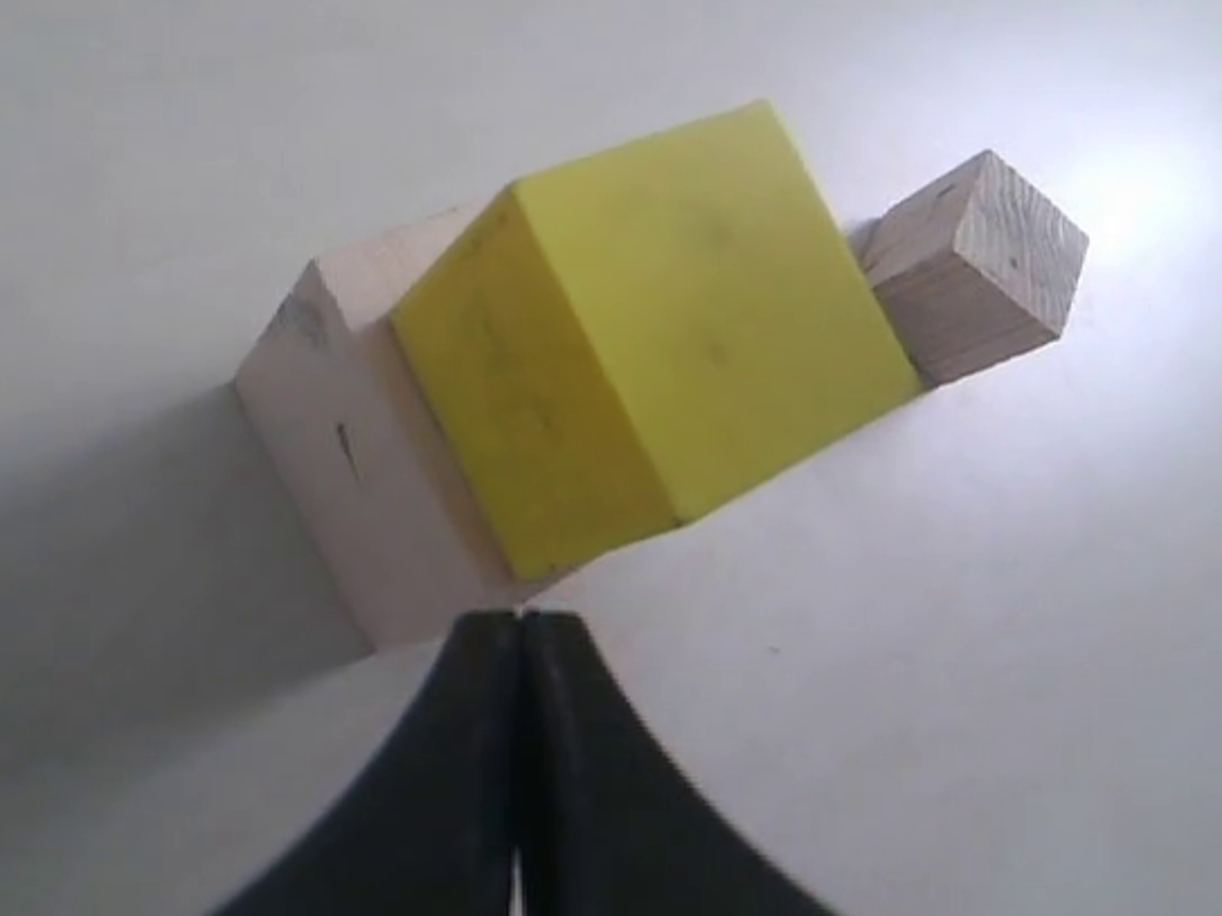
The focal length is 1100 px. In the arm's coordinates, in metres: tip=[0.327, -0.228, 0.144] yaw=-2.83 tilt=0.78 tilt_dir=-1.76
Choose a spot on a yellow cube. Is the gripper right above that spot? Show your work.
Yellow cube: pixel (653, 325)
Going straight down, the gripper lands at: (220, 726)
Error right in the picture ≈ 0.035 m
Error up in the picture ≈ 0.058 m
Picture right, in the arm's axes = (cos(yaw), sin(yaw)) = (cos(-2.83), sin(-2.83)) = (-0.952, -0.307)
Picture up, in the arm's axes = (-sin(yaw), cos(yaw)) = (0.307, -0.952)
Move = error right · picture right + error up · picture up = 0.035 · (-0.952, -0.307) + 0.058 · (0.307, -0.952) = (-0.016, -0.066) m
Goal = tip + move = (0.327, -0.228) + (-0.016, -0.066) = (0.311, -0.294) m
Distance to move = √((-0.016)² + (-0.066)²) = 0.068 m
Lined up (within 0.02 m)? 0.068 ≥ 0.02, so no
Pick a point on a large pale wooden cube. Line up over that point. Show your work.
Large pale wooden cube: pixel (345, 421)
Going straight down, the gripper lands at: (220, 726)
Error right in the picture ≈ 0.010 m
Error up in the picture ≈ 0.062 m
Picture right, in the arm's axes = (cos(yaw), sin(yaw)) = (cos(-2.83), sin(-2.83)) = (-0.952, -0.307)
Picture up, in the arm's axes = (-sin(yaw), cos(yaw)) = (0.307, -0.952)
Move = error right · picture right + error up · picture up = 0.010 · (-0.952, -0.307) + 0.062 · (0.307, -0.952) = (0.010, -0.062) m
Goal = tip + move = (0.327, -0.228) + (0.010, -0.062) = (0.337, -0.290) m
Distance to move = √(0.010² + (-0.062)²) = 0.063 m
Lined up to begin with (within 0.02 m)? 0.063 ≥ 0.02, so no
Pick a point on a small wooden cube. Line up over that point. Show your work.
Small wooden cube: pixel (975, 259)
Going straight down, the gripper lands at: (220, 726)
Error right in the picture ≈ 0.214 m
Error up in the picture ≈ 0.143 m
Picture right, in the arm's axes = (cos(yaw), sin(yaw)) = (cos(-2.83), sin(-2.83)) = (-0.952, -0.307)
Picture up, in the arm's axes = (-sin(yaw), cos(yaw)) = (0.307, -0.952)
Move = error right · picture right + error up · picture up = 0.214 · (-0.952, -0.307) + 0.143 · (0.307, -0.952) = (-0.160, -0.202) m
Goal = tip + move = (0.327, -0.228) + (-0.160, -0.202) = (0.167, -0.430) m
Distance to move = √((-0.160)² + (-0.202)²) = 0.258 m
Lined up to begin with (within 0.02 m)? 0.258 ≥ 0.02, so no
